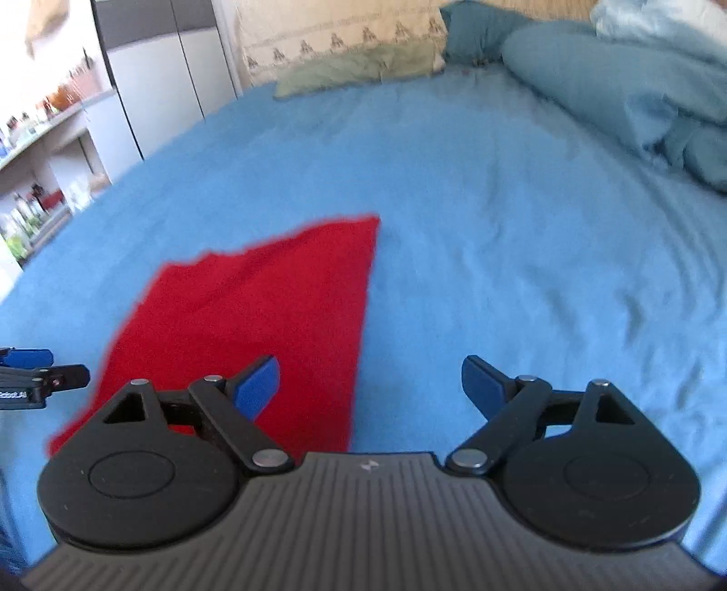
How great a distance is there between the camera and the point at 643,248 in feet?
0.88

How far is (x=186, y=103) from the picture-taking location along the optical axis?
1193mm

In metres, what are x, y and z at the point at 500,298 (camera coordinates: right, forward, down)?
(0.109, 0.265, 0.005)

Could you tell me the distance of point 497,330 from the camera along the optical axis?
24.1 centimetres

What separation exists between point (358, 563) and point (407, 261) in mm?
297

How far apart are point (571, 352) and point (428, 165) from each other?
0.37 m

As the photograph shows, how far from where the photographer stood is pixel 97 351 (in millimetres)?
294

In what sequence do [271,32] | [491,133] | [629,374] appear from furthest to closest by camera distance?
[271,32] > [491,133] > [629,374]

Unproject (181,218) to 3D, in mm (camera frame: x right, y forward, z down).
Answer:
(-324, 508, -126)

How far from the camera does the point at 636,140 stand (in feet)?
1.11

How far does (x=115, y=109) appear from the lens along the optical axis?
80.3cm

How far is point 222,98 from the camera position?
144.9cm

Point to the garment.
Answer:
(255, 318)

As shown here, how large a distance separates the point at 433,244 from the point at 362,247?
0.235ft

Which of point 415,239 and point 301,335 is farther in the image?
point 415,239

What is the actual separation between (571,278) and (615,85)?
37.9cm

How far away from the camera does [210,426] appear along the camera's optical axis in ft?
0.24

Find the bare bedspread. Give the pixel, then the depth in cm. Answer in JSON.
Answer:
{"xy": [523, 237], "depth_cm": 32.2}

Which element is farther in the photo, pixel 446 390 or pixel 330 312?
pixel 330 312
